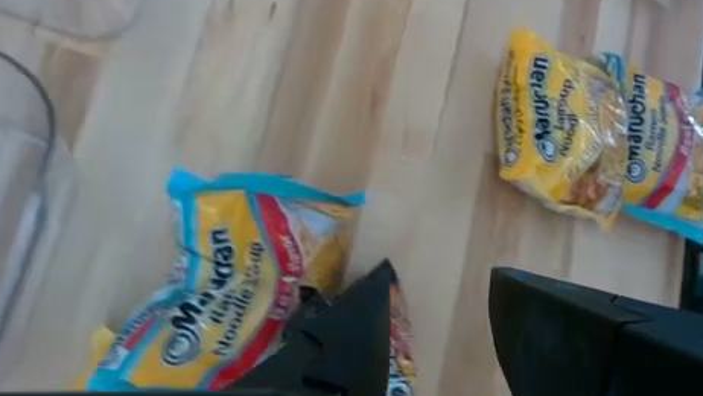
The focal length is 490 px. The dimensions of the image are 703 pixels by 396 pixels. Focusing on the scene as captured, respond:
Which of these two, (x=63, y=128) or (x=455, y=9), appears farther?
(x=455, y=9)

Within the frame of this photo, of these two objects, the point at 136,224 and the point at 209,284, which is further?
the point at 136,224

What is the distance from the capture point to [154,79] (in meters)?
0.311

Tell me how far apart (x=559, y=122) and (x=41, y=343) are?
35.5cm

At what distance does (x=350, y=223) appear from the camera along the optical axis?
1.011 feet

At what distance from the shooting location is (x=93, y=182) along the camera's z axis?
0.962ft

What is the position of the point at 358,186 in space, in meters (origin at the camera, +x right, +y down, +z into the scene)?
(0.006, -0.008, 0.344)

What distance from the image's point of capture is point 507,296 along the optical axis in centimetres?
9.2

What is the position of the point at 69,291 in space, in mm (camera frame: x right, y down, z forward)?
(-155, 52, 282)

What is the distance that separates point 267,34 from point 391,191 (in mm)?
136

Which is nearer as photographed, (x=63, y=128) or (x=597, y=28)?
(x=63, y=128)

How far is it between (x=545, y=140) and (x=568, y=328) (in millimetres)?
304

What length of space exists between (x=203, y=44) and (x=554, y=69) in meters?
0.253

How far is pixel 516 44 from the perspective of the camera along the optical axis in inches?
14.45

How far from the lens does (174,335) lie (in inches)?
9.82

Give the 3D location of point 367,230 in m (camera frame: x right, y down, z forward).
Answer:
(0.012, 0.023, 0.342)

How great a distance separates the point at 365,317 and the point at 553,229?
1.161 ft

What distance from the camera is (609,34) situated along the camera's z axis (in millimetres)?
440

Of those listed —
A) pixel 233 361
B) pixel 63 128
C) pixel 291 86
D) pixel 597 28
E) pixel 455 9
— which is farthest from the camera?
pixel 597 28

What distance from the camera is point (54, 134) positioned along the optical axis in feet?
0.952

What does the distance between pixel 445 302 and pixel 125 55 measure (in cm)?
26.4

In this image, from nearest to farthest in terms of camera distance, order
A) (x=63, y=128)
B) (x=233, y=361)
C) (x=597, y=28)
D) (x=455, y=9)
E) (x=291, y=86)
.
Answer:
(x=233, y=361), (x=63, y=128), (x=291, y=86), (x=455, y=9), (x=597, y=28)

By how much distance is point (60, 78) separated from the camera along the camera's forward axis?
295mm
